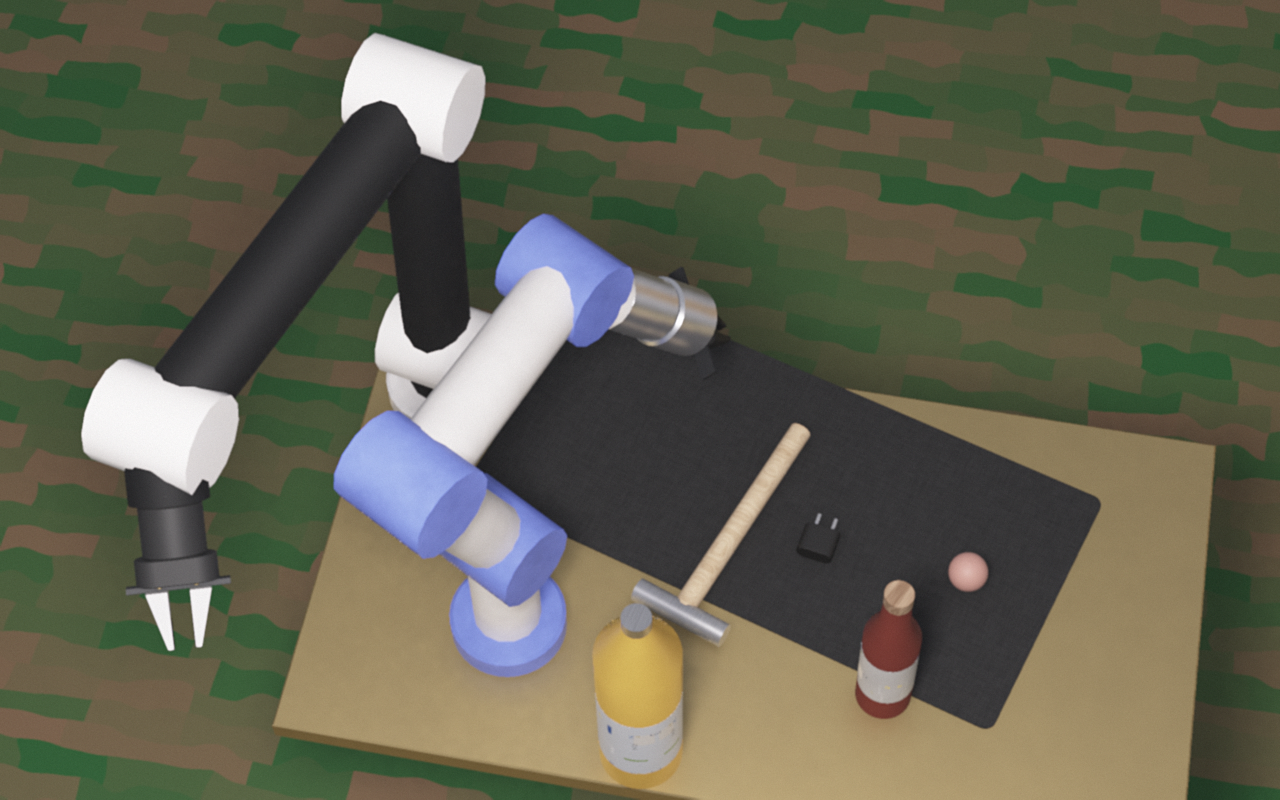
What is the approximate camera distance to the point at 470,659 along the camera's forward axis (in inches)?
102.95

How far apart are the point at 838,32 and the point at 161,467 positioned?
2.137m

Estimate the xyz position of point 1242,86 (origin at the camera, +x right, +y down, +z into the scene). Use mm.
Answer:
(996, -518, 4031)

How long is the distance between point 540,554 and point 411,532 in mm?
289

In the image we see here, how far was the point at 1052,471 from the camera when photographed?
274.8 cm

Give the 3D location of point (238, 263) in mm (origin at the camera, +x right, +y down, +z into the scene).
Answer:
(-380, -129, 2309)

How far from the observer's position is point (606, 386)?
9.234 ft

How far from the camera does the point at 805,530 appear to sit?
2690 millimetres

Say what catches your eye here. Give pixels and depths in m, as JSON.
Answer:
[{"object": "bottle", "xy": [639, 698], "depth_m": 2.363}]

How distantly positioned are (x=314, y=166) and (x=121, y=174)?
171.6 cm

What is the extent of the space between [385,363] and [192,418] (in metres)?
0.511

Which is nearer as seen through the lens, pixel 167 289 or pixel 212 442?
pixel 212 442

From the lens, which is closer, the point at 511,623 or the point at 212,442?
the point at 212,442

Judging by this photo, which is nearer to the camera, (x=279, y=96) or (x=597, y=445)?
(x=597, y=445)

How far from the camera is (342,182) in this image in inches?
91.55

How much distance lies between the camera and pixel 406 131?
2355mm

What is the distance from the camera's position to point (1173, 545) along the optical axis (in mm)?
2696

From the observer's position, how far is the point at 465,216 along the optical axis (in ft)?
12.842
